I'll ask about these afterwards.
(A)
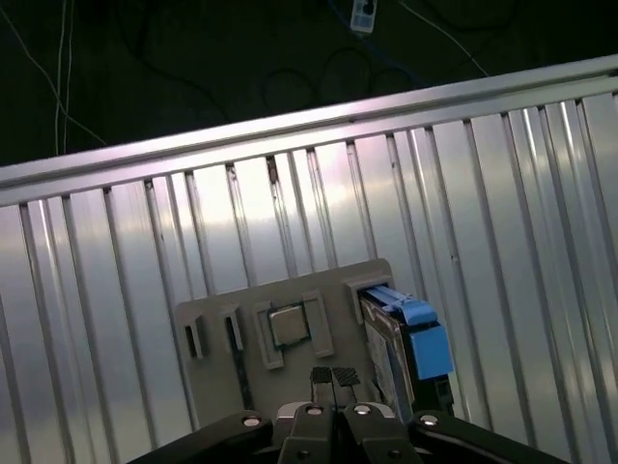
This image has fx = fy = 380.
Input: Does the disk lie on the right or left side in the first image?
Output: Right
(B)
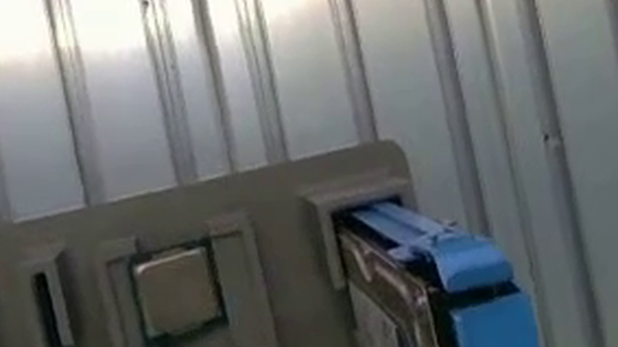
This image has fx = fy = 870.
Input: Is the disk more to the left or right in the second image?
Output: Right
